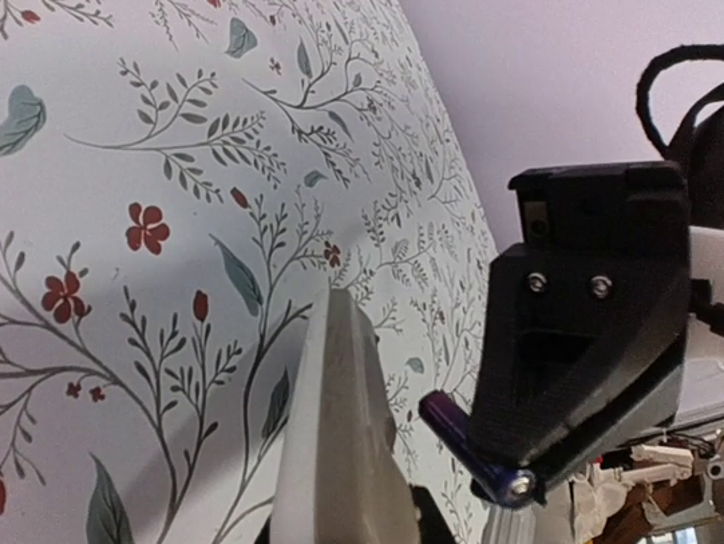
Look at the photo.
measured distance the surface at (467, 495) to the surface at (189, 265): 0.26 m.
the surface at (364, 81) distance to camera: 0.33 m.
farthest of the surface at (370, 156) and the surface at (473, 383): The surface at (473, 383).
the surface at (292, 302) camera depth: 0.18 m.
